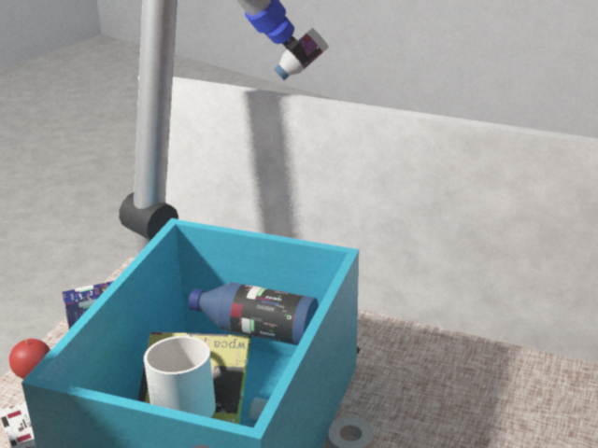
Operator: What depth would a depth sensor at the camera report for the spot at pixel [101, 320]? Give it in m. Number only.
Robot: 1.15
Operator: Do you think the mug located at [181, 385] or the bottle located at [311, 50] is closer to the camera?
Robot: mug
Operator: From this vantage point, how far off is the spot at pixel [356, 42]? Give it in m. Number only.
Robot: 4.28
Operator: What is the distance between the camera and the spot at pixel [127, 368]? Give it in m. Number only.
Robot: 1.25
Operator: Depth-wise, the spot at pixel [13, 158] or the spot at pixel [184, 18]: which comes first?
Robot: spot at pixel [13, 158]
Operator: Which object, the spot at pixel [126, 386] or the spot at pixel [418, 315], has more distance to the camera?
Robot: spot at pixel [418, 315]
